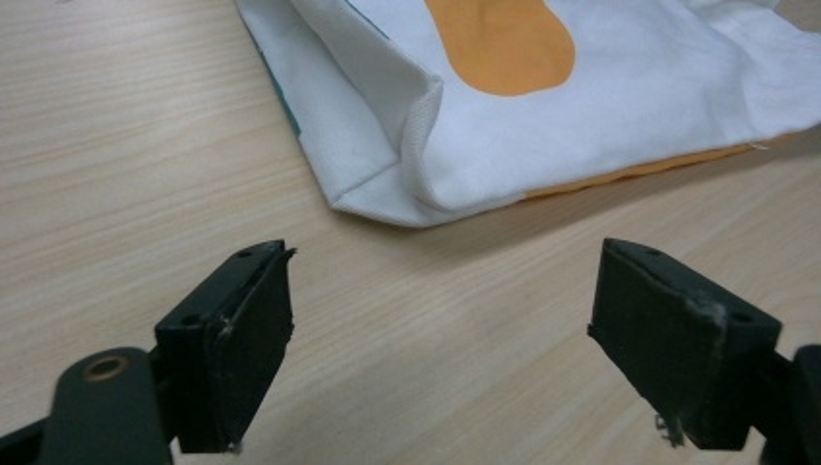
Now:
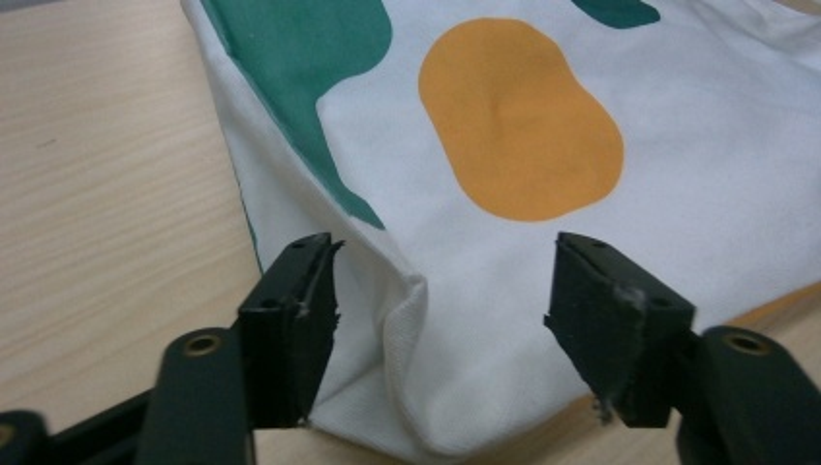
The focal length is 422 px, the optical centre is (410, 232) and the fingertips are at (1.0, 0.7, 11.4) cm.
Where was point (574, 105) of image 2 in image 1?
[541, 20]
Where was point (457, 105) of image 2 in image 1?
[453, 7]
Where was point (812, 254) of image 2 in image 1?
[691, 132]
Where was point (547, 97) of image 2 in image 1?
[521, 12]
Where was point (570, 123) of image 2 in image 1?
[537, 32]
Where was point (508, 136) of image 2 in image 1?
[489, 36]
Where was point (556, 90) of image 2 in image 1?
[529, 7]
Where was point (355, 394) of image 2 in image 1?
[374, 185]
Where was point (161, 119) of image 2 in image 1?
out of view
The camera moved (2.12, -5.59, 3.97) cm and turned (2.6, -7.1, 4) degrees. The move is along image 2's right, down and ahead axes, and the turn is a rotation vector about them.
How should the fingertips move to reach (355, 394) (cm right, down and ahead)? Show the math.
In image 1: (374, 185)
Lens distortion: small
With the camera's turn undone = (374, 185) rotated by (-2.6, 7.1, -4) degrees = (424, 205)
Disparity in y = 205 - 394 = -189 px
Pixels from centre = 205 - 232 = -27 px
Depth = (focal length × move down - pixels from centre × move ahead) / disparity = (422 × (-5.59) - (-27) × 3.97) / (-189) = (-2358.98 - (-107.19)) / (-189) = -2251.79 / (-189) = 11.9 cm
Right of the camera = (x - centre x) × depth / focal length = (355 - 410) × 11.9 / 422 = -1.6 cm
Down from the camera = (y - centre y) × depth / focal length = (394 - 232) × 11.9 / 422 = 4.6 cm
From the fingertips = (right, down, depth) - fingertips = (-1.6, 4.6, 11.9) - (1.0, 0.7, 11.4) = (-2.6, 3.9, 0.5) cm
If I closed now, would that point be between the fingertips? no
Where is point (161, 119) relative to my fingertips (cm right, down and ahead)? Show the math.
In image 1: out of view, so can't triangulate
Depth ≈ 22.8 cm
Right of the camera ≈ -13.6 cm
Down from the camera ≈ -6.2 cm
From the fingertips = (right, down, depth) - fingertips = (-13.6, -6.2, 22.8) - (1.0, 0.7, 11.4) = (-14.6, -6.9, 11.4) cm
If I closed now, would that point be between the fingertips? no
